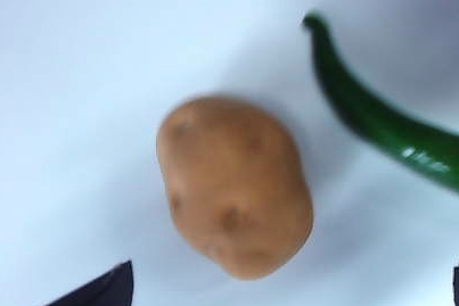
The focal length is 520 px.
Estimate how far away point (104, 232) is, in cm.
27.6
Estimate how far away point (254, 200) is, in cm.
20.4
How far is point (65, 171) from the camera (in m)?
0.283
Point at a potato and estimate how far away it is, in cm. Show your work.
Location: (239, 201)
Opposite edges: (170, 204), (301, 168)
Size in pixels = sqrt((301 - 170)^2 + (204 - 168)^2) = 136 px
Actual size ≈ 5.7 cm
Depth = focal length * actual size / size in pixels = 520 * 5.7 / 136 = 21.8 cm
